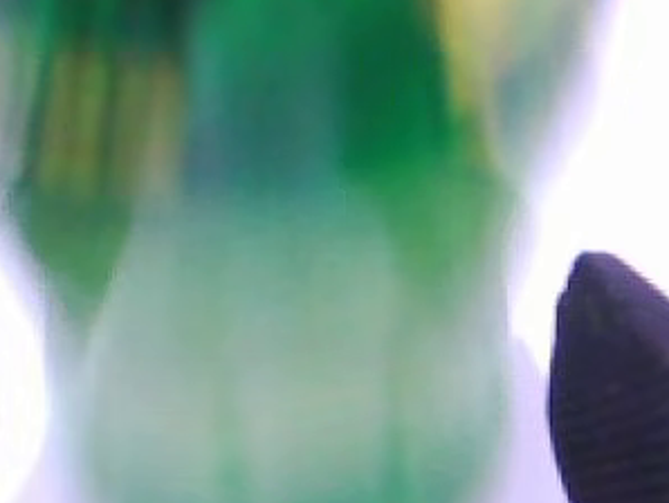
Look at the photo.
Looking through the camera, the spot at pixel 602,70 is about 22cm away.
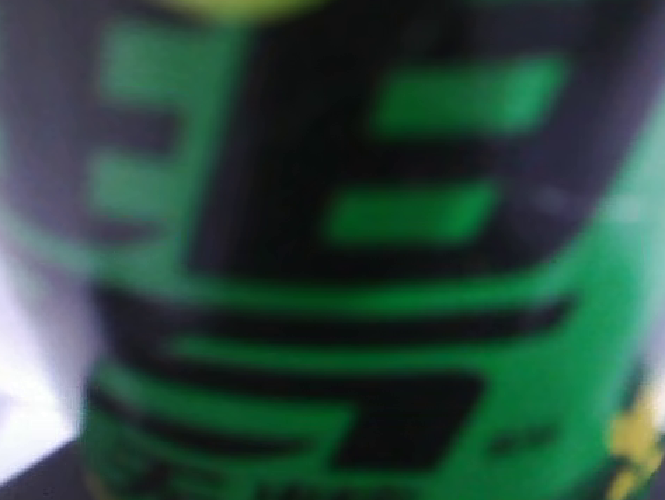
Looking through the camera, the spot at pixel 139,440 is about 7cm away.
